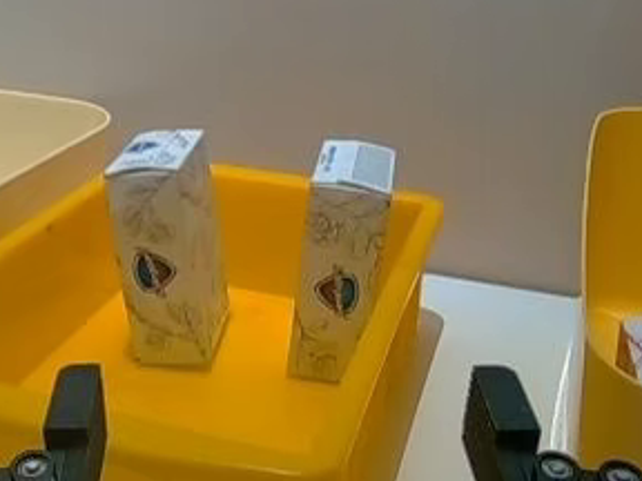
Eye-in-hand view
### Which object, the surface at (119, 404) or the surface at (92, 301), has more distance to the camera?
surface at (92, 301)

### Is it the case that the surface at (373, 366) lies farther from the camera than the surface at (542, 326)?
No.

### What depth does the camera see the surface at (462, 355) at (cm)? Just the number.
45.8

### What's the range from the camera to the surface at (348, 16) (cm)? Just the number.
50.0

### how far apart the surface at (246, 248) and the surface at (119, 404)
(in cm) Just the number.
13.2

### Camera distance of the surface at (246, 248) (cm)? Just the number.
48.8

### Estimate the distance that separates the surface at (348, 16) and the surface at (542, 326). (in cm) Just the number.
20.3

